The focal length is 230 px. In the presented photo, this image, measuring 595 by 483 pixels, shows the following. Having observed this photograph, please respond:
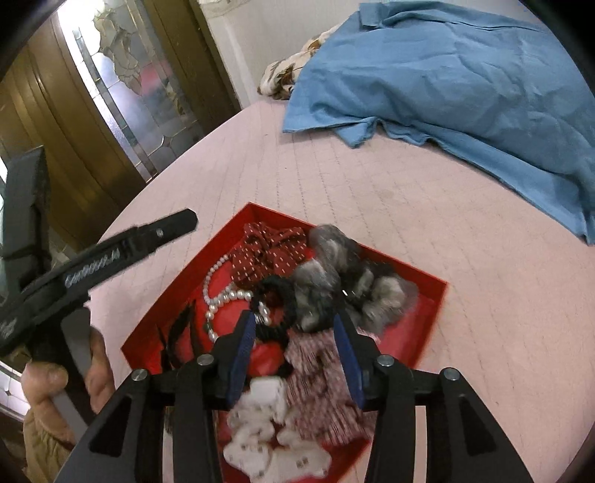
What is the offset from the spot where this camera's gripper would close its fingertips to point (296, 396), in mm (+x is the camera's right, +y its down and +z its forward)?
(1, 56, 0)

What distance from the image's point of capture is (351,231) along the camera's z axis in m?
0.25

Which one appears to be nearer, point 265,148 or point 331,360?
point 331,360

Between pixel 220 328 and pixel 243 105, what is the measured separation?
1102 millimetres

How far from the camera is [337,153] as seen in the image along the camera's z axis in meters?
0.36

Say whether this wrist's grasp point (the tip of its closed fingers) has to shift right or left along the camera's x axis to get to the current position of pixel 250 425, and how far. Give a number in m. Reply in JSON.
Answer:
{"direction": "left", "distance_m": 0.032}

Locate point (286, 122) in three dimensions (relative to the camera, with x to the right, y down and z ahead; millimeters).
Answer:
(-13, -268, 401)

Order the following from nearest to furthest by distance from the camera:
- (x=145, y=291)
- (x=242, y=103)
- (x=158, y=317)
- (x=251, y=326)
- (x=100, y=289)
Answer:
1. (x=251, y=326)
2. (x=158, y=317)
3. (x=145, y=291)
4. (x=100, y=289)
5. (x=242, y=103)

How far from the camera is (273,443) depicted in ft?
0.39

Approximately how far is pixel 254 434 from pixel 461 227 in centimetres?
30.1

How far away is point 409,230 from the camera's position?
0.778 feet

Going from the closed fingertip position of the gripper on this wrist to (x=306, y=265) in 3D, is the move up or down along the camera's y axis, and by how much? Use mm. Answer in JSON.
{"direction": "up", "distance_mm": 29}

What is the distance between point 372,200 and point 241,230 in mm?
171

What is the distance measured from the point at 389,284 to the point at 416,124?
0.37 metres

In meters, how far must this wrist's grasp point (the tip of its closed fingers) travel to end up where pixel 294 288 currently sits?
0.04

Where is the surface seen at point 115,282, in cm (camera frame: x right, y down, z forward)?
(-30.4, 4.5, 30.0)

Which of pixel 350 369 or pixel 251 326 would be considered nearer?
pixel 350 369

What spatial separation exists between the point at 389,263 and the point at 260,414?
0.16 m

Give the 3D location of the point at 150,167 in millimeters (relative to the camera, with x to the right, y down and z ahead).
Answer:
(-592, -369, 757)

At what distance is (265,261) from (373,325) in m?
0.12

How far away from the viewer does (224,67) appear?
29.38 inches

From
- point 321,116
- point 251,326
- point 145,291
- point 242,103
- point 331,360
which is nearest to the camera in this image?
point 251,326

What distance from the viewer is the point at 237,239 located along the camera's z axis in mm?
271

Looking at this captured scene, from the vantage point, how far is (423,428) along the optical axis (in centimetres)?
12.2

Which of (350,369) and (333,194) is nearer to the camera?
(350,369)

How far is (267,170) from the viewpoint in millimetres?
368

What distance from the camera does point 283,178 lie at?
0.34 metres
